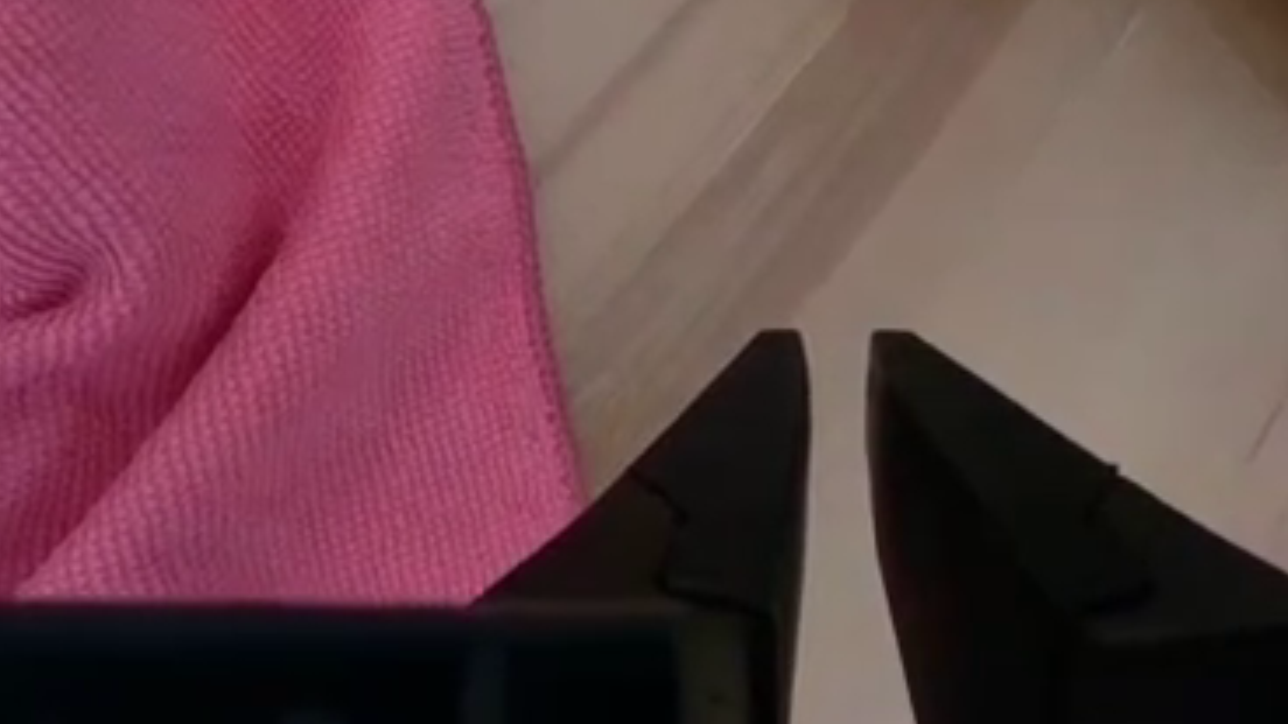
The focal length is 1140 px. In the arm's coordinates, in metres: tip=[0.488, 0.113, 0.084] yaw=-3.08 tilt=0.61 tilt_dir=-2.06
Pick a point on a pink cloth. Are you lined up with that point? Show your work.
Pink cloth: pixel (5, 155)
Spot straight below the gripper: (627, 391)
Offset right in the picture: about -0.085 m
Offset up in the picture: about 0.028 m
Picture right, in the arm's axes = (cos(yaw), sin(yaw)) = (cos(-3.08), sin(-3.08)) = (-0.998, -0.062)
Picture up, in the arm's axes = (-sin(yaw), cos(yaw)) = (0.062, -0.998)
Move = offset right * picture right + offset up * picture up = -0.085 * (-0.998, -0.062) + 0.028 * (0.062, -0.998) = (0.087, -0.023) m
Target = tip + move = (0.488, 0.113) + (0.087, -0.023) = (0.575, 0.090) m
Distance to move = sqrt(0.087^2 + (-0.023)^2) = 0.090 m
Lined up (within 0.02 m)? 0.090 >= 0.02, so no
